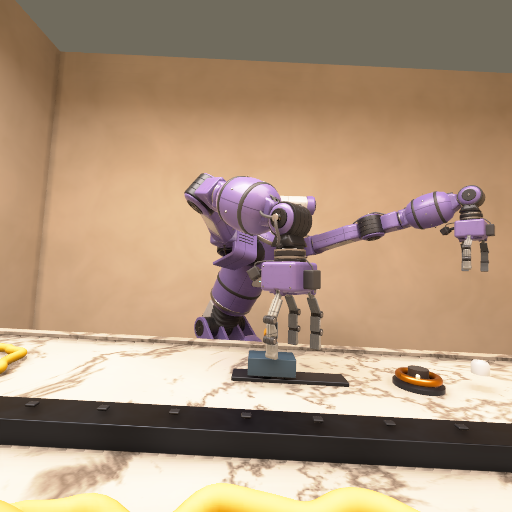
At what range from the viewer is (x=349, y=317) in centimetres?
205.2

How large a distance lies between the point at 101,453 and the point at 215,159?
204.5 centimetres

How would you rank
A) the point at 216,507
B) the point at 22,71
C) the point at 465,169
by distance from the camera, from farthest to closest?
1. the point at 465,169
2. the point at 22,71
3. the point at 216,507

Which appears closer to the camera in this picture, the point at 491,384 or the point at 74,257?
the point at 491,384

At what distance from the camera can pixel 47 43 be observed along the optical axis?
205.3 centimetres

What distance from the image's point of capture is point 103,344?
0.739 metres

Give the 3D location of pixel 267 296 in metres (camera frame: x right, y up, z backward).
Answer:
(0.082, -0.290, -2.062)

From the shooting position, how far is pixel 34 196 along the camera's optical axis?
2.006 m

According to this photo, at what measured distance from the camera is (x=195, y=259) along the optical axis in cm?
208.0

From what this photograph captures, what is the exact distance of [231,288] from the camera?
1.289 metres

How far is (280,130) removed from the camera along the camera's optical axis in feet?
7.024

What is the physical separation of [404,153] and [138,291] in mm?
2191

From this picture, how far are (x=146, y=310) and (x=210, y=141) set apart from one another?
4.328 feet

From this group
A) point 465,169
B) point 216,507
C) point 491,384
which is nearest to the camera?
point 216,507

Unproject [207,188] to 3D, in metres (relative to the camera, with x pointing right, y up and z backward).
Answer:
(-0.120, 0.167, -0.713)

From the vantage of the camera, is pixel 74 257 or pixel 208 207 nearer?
pixel 208 207

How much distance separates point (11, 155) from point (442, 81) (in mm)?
3035

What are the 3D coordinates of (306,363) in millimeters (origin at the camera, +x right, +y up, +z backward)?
(117, -249, -666)

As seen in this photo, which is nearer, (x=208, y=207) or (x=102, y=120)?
(x=208, y=207)

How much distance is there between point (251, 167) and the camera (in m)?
2.123

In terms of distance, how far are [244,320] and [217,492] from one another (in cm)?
131.0

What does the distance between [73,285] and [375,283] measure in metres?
2.170

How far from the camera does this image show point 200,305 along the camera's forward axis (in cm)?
205.9
